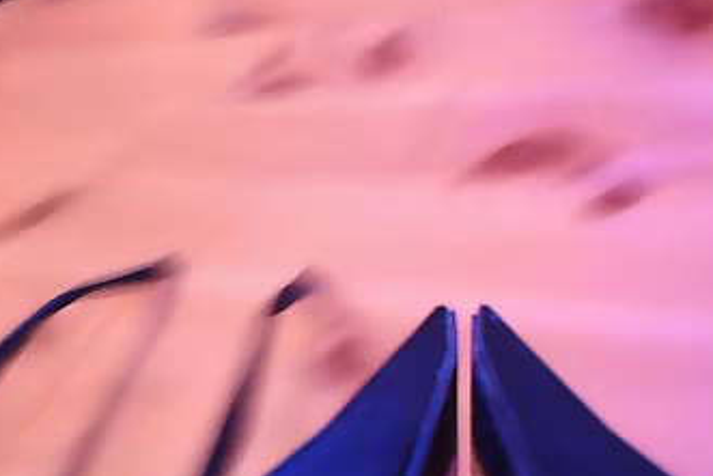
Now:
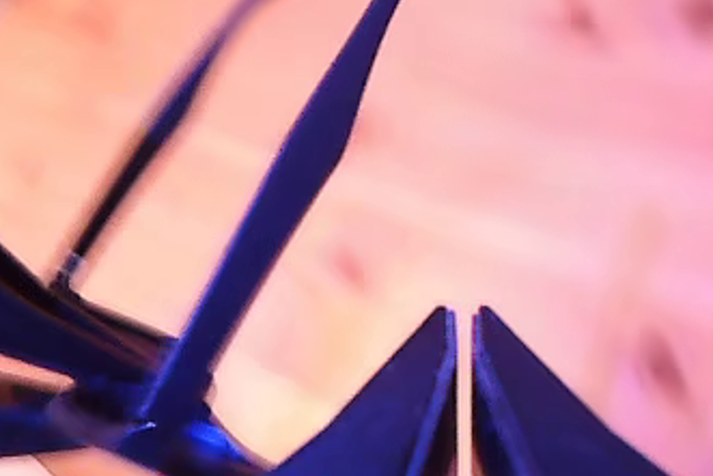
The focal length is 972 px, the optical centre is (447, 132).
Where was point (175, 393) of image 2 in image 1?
moved
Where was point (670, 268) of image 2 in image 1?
[348, 283]
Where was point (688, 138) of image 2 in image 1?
[370, 164]
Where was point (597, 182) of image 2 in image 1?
[282, 218]
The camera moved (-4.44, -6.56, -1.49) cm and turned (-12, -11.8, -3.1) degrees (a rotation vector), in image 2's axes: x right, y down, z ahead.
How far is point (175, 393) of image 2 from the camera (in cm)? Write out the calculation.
In image 1: it moved, so can't triangulate
Estimated depth ≈ 17.9 cm
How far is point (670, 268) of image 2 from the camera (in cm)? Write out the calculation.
In image 1: (348, 283)
Lens distortion: small
Without the rotation = (348, 283) rotated by (12, 11.8, 3.1) degrees = (547, 77)
Parallax in y = 77 - 268 = -191 px
Pixels from centre = 77 - 132 = -55 px
Depth = (focal length * move down - pixels from centre * move ahead) / parallax = (972 * (-6.56) - (-55) * (-1.49)) / (-191) = (-6376.32 - 81.95) / (-191) = -6458.27 / (-191) = 33.8 cm
